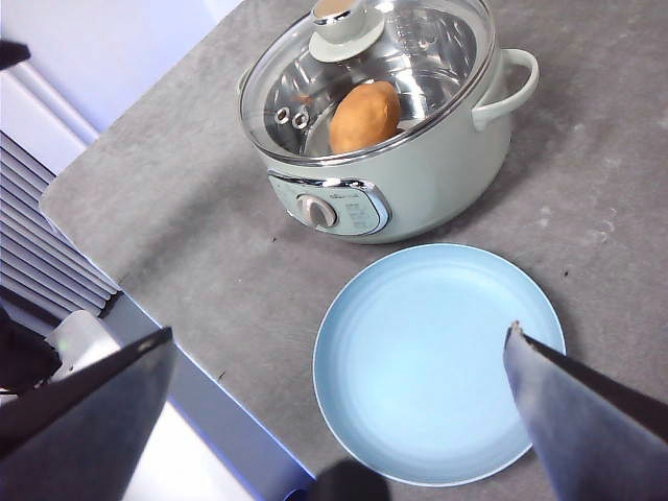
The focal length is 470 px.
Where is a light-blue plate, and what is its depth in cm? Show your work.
Location: (413, 394)
Opposite edges: (392, 477), (475, 248)
Apparent size = √((475 - 392)² + (477 - 248)²) = 244 px
Real size ≈ 19.7 cm
Depth = focal length · real size / apparent size = 470 · 19.7 / 244 = 37.9 cm
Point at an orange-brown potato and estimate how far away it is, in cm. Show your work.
Location: (365, 120)
Opposite edges: (331, 122), (399, 110)
Apparent size = √((399 - 331)² + (122 - 110)²) = 69 px
Real size ≈ 6.9 cm
Depth = focal length · real size / apparent size = 470 · 6.9 / 69 = 47.0 cm
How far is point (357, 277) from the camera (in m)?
0.441
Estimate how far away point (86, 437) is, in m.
0.090
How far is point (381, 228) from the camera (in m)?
0.418
